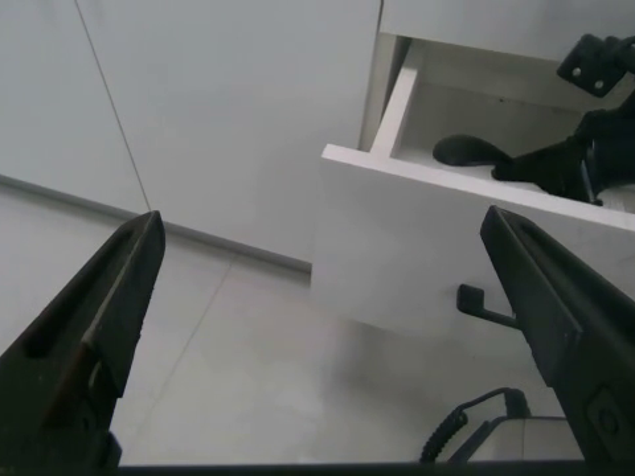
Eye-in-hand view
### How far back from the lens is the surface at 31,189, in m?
Close to 1.006 m.

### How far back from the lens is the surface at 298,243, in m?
Close to 0.784 m.

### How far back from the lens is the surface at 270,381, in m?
Close to 0.771 m.

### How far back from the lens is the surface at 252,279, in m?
Close to 0.895 m.

